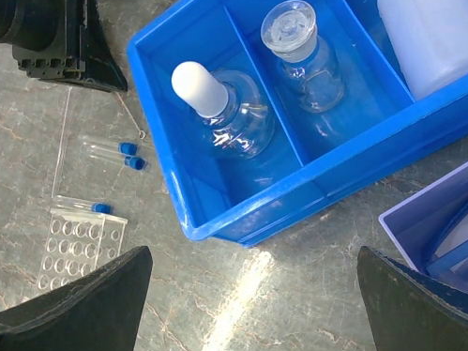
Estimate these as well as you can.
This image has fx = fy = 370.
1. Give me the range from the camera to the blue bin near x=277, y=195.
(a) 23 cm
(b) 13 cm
a
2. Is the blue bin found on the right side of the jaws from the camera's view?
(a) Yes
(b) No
a
